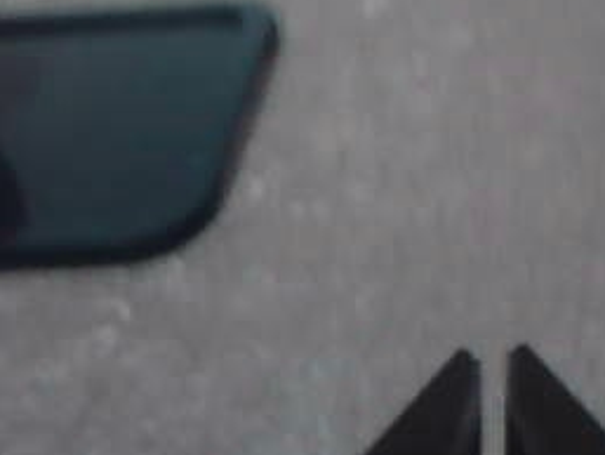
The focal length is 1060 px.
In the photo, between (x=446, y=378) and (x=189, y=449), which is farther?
(x=189, y=449)

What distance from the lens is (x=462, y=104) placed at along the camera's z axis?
1.244 ft

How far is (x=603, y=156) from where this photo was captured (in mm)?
341

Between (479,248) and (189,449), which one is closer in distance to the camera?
(189,449)

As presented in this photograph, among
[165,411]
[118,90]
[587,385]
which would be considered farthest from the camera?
[118,90]

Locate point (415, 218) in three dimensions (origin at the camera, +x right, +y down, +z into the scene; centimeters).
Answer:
(3.5, -0.3, 33.3)

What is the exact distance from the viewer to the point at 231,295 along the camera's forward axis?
0.32m

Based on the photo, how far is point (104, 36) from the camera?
453mm

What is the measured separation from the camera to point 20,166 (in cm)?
38.3

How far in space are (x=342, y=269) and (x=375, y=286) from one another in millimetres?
13

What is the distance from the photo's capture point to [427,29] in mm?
428

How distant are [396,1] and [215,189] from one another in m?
0.15

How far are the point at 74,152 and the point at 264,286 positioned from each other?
0.10 m

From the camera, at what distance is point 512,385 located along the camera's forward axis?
111mm

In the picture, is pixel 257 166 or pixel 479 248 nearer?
pixel 479 248

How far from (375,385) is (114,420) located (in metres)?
0.07

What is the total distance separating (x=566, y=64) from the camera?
39.0 centimetres

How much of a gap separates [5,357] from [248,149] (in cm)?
10.7

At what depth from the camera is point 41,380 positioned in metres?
0.30

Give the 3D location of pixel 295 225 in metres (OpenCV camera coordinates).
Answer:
(-0.002, -0.001, 0.340)

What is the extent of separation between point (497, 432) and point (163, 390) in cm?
9.0

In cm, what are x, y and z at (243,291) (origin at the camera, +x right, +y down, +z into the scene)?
(-1.7, 1.8, 31.9)

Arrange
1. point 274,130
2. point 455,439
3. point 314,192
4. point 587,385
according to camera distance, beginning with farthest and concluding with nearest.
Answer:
point 274,130, point 314,192, point 587,385, point 455,439
